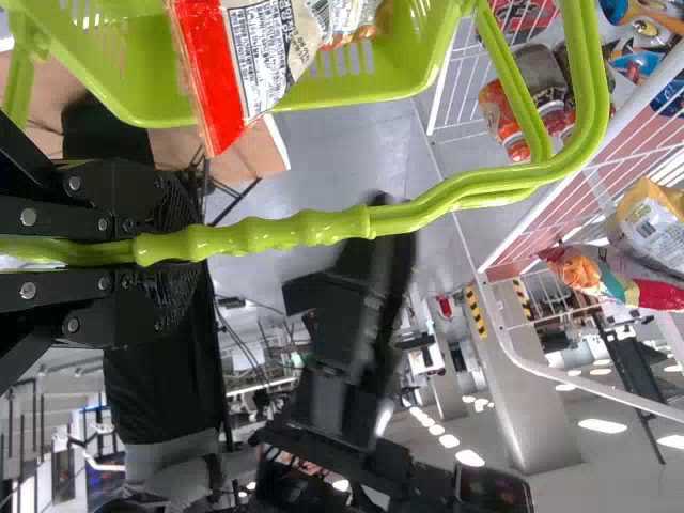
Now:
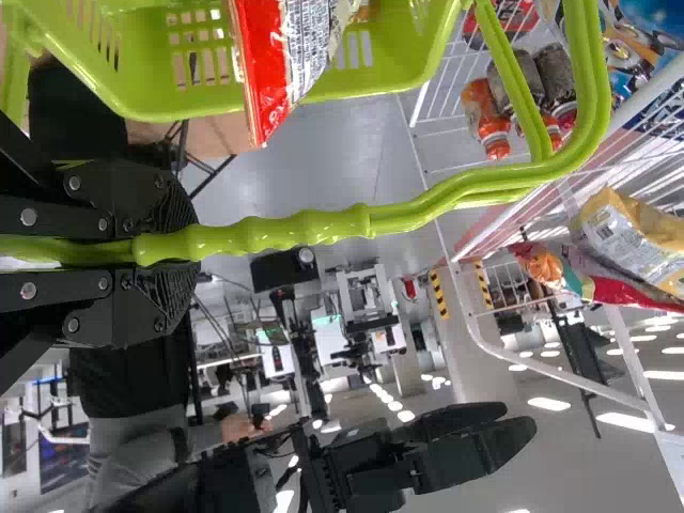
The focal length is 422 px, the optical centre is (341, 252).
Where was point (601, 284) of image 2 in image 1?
[646, 288]
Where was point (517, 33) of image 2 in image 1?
[532, 29]
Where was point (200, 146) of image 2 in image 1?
[226, 173]
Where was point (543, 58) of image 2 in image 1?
[563, 51]
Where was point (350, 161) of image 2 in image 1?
[375, 180]
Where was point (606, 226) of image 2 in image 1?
[647, 222]
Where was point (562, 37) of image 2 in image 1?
hidden
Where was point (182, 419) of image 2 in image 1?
[215, 445]
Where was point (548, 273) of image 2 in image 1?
[585, 278]
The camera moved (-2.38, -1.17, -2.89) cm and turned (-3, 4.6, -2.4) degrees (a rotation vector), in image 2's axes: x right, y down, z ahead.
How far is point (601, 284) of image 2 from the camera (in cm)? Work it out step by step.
In image 1: (646, 288)
Lens distortion: small
Corrected for the turn = (646, 288) rotated by (3, -4.6, 2.4) degrees = (595, 276)
Parallax in y = 276 − 284 = -8 px, too small to triangulate
Depth ≈ 55.8 cm
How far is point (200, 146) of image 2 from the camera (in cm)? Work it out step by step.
In image 1: (226, 173)
Lens distortion: small
Corrected for the turn = (226, 173) rotated by (3, -4.6, 2.4) degrees = (191, 142)
Parallax in x = 191 − 200 = -9 px, too small to triangulate
Depth ≈ 165.7 cm
